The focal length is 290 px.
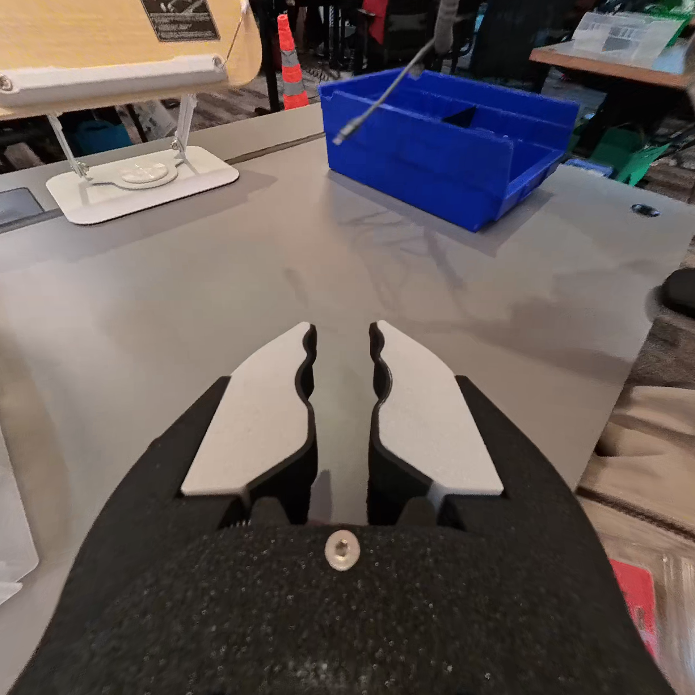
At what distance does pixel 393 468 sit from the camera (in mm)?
68

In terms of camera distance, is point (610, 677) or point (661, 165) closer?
point (610, 677)

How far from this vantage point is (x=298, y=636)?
0.04 m

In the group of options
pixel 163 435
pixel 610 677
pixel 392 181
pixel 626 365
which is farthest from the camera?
pixel 392 181

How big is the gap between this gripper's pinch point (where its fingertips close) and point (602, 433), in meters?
0.23

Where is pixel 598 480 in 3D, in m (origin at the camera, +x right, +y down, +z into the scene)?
(0.170, 0.090, 0.198)

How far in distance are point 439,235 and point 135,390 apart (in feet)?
1.18

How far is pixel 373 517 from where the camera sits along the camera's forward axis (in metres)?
0.18

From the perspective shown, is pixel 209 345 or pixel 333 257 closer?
pixel 209 345

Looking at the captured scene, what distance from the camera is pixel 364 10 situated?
2.11 m

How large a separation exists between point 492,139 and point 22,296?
480 mm

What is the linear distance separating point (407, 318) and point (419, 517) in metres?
0.23

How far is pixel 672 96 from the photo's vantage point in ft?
3.71

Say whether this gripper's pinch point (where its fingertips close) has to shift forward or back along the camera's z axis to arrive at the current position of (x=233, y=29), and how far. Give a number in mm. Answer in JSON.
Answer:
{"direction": "forward", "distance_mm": 197}

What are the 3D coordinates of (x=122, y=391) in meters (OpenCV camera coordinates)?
(-0.170, 0.033, 0.221)

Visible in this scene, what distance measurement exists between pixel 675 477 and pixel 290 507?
0.813 feet

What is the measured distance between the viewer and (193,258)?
1.056 ft

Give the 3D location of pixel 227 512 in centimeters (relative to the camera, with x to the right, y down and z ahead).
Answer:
(-2.4, 3.3, 5.8)

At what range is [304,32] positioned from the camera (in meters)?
4.32

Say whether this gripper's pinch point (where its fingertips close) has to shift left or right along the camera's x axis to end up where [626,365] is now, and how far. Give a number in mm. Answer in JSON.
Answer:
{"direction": "right", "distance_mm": 243}

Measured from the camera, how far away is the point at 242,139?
0.54 metres

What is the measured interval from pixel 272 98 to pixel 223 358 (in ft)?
10.31

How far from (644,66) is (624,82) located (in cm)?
9.3

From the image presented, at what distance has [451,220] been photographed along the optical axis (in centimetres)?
38.3

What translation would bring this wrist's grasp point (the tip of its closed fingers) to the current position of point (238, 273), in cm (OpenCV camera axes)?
(-11.4, -6.9, 16.6)

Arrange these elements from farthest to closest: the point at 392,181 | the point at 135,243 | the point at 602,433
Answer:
the point at 392,181, the point at 135,243, the point at 602,433

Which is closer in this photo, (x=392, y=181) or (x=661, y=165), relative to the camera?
(x=392, y=181)
